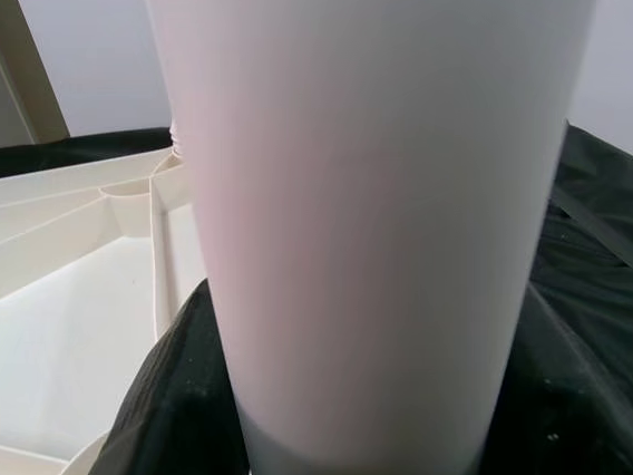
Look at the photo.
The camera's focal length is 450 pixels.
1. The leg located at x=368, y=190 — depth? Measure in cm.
4.8 cm from the camera.
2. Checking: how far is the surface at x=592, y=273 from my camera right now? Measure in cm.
The camera is 25.3 cm from the surface at x=592, y=273.
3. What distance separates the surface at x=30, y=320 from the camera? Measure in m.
The surface at x=30, y=320 sits about 0.219 m away.
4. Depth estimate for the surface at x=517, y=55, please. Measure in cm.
That's 4.4 cm.
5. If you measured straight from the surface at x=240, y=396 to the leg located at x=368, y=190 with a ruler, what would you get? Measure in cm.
It's about 3.2 cm.
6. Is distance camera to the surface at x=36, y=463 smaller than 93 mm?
Nope.
